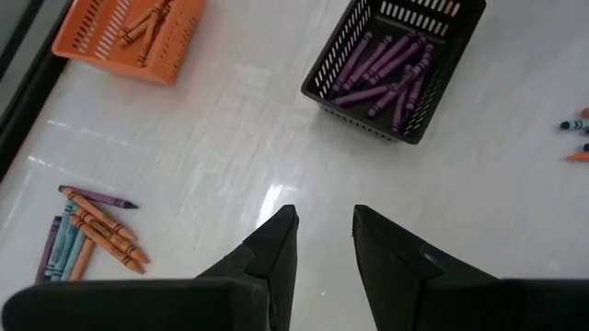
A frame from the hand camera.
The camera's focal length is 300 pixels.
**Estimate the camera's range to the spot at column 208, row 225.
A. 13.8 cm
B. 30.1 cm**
B.

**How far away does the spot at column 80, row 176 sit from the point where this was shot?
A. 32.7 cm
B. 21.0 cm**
A.

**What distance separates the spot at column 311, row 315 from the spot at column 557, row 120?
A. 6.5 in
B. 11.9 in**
B.

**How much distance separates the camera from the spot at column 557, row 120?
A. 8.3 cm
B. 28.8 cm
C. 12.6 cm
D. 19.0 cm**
B.

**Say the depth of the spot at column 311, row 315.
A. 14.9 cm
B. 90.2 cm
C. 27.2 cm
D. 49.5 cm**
C.

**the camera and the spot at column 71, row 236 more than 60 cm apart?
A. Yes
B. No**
B.

